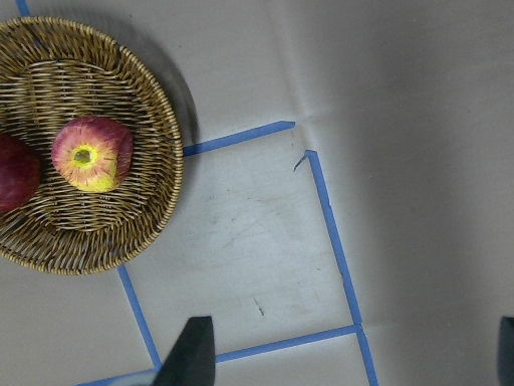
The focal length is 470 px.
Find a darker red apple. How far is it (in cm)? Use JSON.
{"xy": [11, 166], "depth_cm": 43.0}
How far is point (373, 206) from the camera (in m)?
0.487
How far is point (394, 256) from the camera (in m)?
0.501
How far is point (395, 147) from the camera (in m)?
0.471
